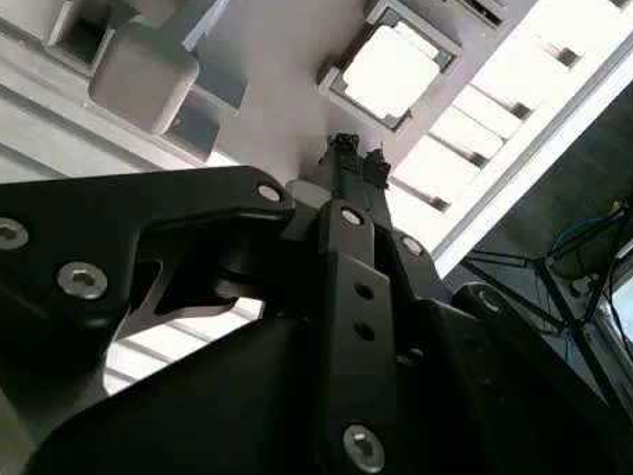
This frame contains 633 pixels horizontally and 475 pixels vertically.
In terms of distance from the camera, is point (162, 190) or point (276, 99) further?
point (276, 99)

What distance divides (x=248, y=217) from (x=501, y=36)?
0.257 m

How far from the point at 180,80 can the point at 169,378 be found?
0.438 feet

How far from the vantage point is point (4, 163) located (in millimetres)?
361

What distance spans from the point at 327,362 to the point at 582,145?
1380 millimetres

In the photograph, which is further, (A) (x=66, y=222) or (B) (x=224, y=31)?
(B) (x=224, y=31)

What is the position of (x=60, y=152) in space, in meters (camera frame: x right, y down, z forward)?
(-0.168, -0.056, 0.356)

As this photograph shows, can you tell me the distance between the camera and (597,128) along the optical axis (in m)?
1.261

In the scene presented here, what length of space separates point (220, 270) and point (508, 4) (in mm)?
259

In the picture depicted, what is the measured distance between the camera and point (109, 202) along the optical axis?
0.090 m

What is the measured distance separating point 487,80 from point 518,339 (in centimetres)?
25.7

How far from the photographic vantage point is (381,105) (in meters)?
0.316

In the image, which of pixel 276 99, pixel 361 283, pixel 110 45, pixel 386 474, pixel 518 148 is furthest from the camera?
pixel 518 148

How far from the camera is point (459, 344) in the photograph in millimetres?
91

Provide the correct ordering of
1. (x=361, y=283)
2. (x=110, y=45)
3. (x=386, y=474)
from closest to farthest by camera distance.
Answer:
(x=386, y=474), (x=361, y=283), (x=110, y=45)

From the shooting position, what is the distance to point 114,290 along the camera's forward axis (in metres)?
0.076

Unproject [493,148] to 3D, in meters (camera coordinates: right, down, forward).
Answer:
(0.113, -0.057, 0.355)

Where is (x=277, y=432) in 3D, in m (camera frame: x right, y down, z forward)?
(-0.005, 0.024, 0.070)

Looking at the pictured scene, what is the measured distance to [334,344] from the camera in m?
0.079

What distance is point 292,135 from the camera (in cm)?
34.2

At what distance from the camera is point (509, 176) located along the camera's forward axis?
1.209ft

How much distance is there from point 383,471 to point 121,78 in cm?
15.7

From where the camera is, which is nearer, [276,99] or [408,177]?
[276,99]
